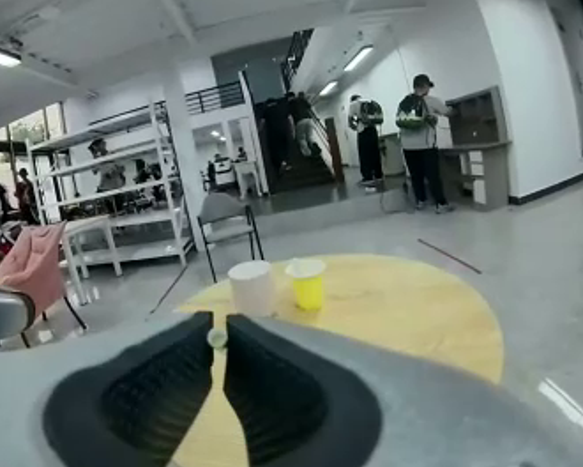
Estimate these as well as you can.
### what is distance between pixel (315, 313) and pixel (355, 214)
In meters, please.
3.475

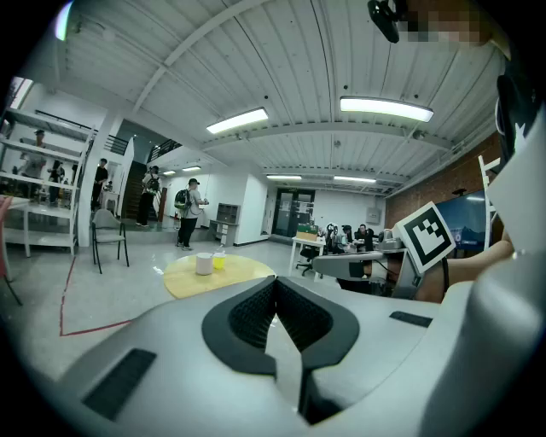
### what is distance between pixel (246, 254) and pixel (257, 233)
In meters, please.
1.657

